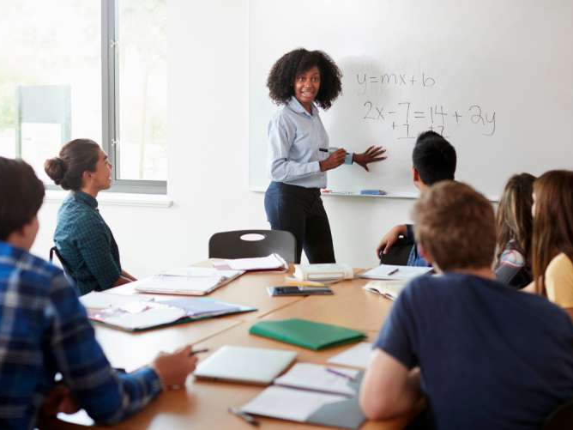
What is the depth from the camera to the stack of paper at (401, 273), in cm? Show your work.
Opposite edges: (367, 271), (431, 271)
True size across the line of sight ≈ 26.3 cm
Size in pixels = 431 − 367 = 64 px
Focal length ≈ 590 px
Distance from the camera = focal length × true size ÷ size in pixels = 590 × 26.3 ÷ 64 = 242.5 cm
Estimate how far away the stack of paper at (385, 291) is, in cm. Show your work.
Opposite edges: (362, 287), (403, 287)
True size across the line of sight ≈ 14.7 cm
Size in pixels = 403 − 362 = 41 px
Distance from the camera = focal length × true size ÷ size in pixels = 590 × 14.7 ÷ 41 = 211.5 cm
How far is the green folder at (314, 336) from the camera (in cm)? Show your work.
Opposite edges: (256, 322), (355, 341)
True size across the line of sight ≈ 27.2 cm
Size in pixels = √((355 − 256)² + (341 − 322)²) = 101 px
Distance from the camera = focal length × true size ÷ size in pixels = 590 × 27.2 ÷ 101 = 158.9 cm
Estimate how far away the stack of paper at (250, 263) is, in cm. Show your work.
Opposite edges: (213, 262), (287, 263)
True size across the line of sight ≈ 32.3 cm
Size in pixels = √((287 − 213)² + (263 − 262)²) = 74 px
Distance from the camera = focal length × true size ÷ size in pixels = 590 × 32.3 ÷ 74 = 257.5 cm
